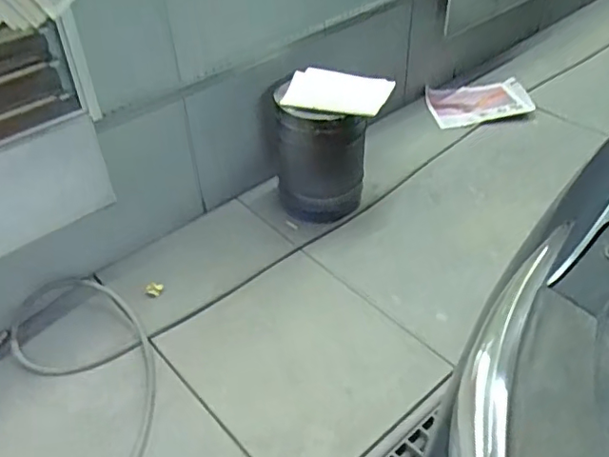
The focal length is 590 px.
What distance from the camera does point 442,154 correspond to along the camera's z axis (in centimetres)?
205.1

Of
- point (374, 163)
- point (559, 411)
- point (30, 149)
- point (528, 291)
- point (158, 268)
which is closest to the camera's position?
point (559, 411)

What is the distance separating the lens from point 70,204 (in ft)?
4.510

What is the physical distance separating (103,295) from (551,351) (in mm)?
1229

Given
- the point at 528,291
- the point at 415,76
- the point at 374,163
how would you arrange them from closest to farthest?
the point at 528,291 < the point at 374,163 < the point at 415,76

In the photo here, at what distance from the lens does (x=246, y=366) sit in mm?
1411

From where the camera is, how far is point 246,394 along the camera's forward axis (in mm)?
1347

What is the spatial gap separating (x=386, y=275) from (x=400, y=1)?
40.77 inches

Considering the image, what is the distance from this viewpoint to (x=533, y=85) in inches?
96.69

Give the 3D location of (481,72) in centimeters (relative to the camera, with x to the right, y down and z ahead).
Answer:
(74.0, -64.9, 245.0)

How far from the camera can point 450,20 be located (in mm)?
2332

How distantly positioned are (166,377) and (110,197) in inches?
17.93

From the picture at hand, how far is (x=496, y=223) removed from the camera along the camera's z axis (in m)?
1.828

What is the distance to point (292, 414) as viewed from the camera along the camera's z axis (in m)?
1.307

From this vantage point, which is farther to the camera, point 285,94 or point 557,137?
point 557,137

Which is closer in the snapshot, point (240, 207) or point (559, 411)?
point (559, 411)

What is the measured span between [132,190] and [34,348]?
1.665ft

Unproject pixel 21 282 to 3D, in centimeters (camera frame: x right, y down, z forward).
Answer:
(-69.4, 13.2, 144.0)

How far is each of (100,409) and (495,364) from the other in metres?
1.090

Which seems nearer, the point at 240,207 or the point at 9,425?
the point at 9,425

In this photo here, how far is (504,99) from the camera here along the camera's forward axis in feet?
7.432

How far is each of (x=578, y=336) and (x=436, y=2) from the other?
1.950 meters

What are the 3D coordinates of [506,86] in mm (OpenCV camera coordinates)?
(804, -566, 2336)
